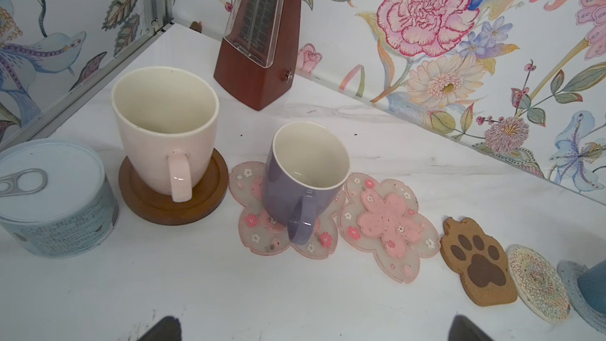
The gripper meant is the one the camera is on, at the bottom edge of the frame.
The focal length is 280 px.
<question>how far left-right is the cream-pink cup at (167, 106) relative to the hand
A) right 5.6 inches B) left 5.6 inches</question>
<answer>B</answer>
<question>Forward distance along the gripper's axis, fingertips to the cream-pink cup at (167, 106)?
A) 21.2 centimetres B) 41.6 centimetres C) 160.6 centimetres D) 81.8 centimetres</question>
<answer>A</answer>
